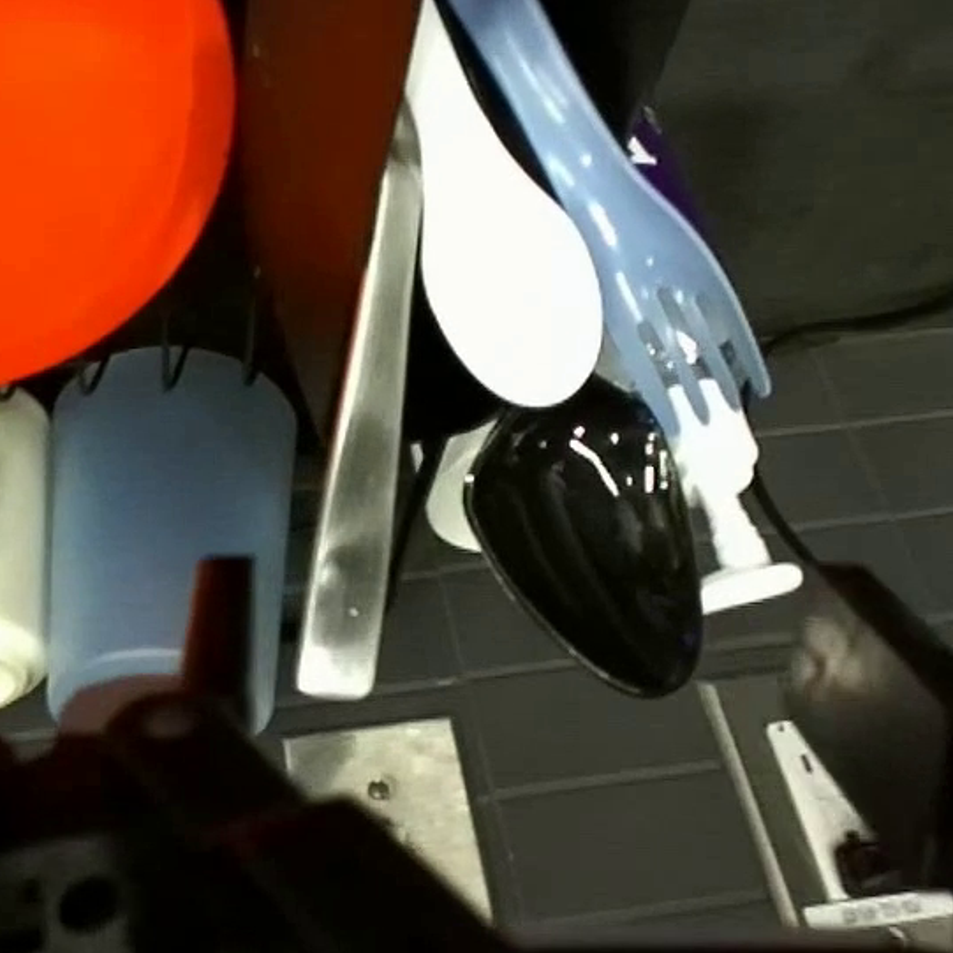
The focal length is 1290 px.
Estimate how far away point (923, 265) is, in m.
0.551
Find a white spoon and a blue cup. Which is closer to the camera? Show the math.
White spoon: pixel (513, 293), depth ≈ 26.5 cm
Blue cup: pixel (177, 457), depth ≈ 41.8 cm
Depths: 26.5 < 41.8
Answer: white spoon
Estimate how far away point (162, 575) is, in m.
0.395
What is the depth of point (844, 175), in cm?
49.9
